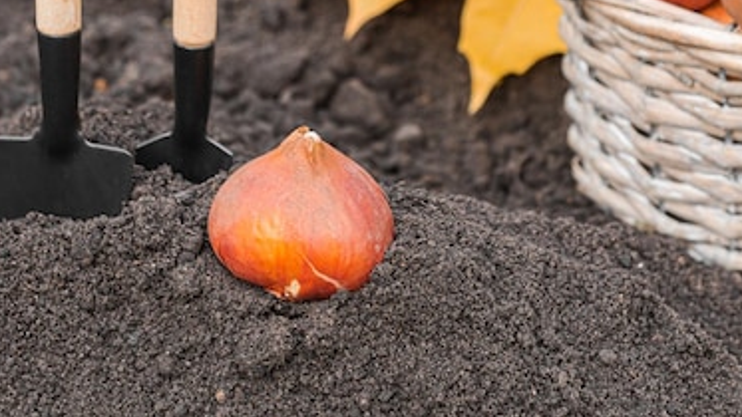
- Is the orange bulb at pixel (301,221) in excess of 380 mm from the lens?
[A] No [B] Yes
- B
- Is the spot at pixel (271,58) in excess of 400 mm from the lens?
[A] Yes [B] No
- A
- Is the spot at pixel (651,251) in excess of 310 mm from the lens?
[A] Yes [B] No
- A
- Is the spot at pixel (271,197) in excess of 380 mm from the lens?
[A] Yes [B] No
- A
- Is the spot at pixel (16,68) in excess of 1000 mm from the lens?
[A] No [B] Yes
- A
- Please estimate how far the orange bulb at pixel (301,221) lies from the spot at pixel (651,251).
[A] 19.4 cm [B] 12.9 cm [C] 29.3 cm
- B
